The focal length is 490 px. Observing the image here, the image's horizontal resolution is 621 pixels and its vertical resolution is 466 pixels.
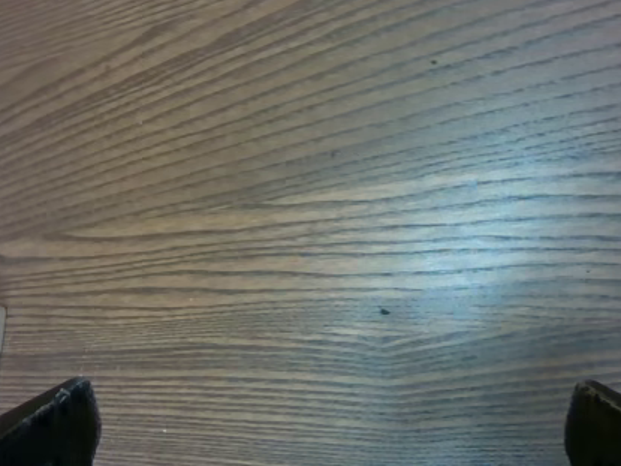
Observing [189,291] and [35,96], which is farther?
[35,96]

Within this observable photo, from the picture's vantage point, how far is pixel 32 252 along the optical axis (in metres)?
0.316

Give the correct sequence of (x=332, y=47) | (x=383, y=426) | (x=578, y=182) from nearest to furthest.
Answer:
1. (x=578, y=182)
2. (x=383, y=426)
3. (x=332, y=47)

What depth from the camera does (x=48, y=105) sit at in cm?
32.3

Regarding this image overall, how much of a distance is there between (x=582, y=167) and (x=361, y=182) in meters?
0.099

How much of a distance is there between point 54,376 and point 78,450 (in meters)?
0.241

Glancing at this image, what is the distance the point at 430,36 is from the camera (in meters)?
0.233

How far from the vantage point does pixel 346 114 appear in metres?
0.245

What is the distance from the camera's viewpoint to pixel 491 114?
0.718ft

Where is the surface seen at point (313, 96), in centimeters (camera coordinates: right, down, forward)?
(0.2, -7.1, 25.3)

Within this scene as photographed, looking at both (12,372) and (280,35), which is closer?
(280,35)

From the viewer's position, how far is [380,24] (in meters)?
0.243

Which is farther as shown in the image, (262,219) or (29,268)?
(29,268)

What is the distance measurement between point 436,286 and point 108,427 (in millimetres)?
202

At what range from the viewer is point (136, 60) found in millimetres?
299

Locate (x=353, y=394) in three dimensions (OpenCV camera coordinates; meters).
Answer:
(0.021, 0.077, 0.230)

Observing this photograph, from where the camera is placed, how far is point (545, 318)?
20.3cm

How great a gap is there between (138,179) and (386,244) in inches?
6.08

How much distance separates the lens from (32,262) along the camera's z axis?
1.033ft

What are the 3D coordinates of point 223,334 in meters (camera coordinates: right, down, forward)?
(-0.045, 0.054, 0.259)

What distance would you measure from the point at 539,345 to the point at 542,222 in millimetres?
53

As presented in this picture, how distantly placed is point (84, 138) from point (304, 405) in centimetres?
21.2

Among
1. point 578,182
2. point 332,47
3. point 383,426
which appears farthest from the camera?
point 332,47
